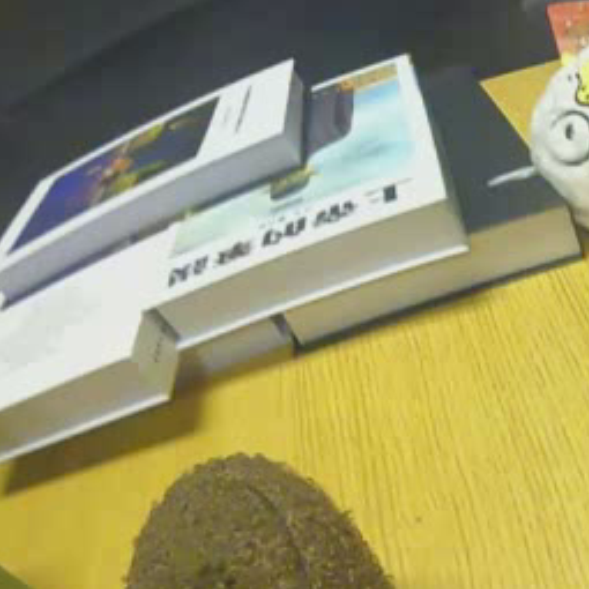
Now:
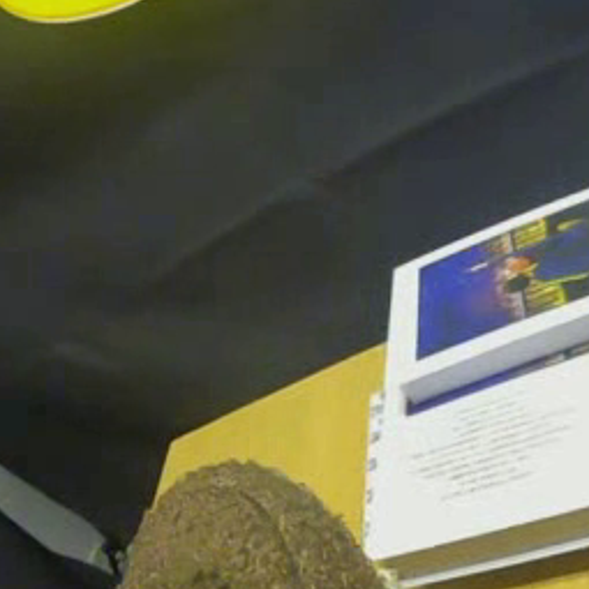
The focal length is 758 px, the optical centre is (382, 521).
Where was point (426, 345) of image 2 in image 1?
[20, 240]
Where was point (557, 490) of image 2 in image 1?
[71, 362]
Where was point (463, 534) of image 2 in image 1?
out of view
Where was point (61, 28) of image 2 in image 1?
out of view
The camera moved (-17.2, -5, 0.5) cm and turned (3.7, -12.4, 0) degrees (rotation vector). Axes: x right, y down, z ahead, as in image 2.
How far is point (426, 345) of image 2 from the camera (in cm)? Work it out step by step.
In image 1: (20, 240)
Lens distortion: too large to triangulate
Depth by eye ~ 49.1 cm
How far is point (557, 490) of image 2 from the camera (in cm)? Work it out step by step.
In image 1: (71, 362)
Lens distortion: too large to triangulate
Depth by eye ~ 38.5 cm
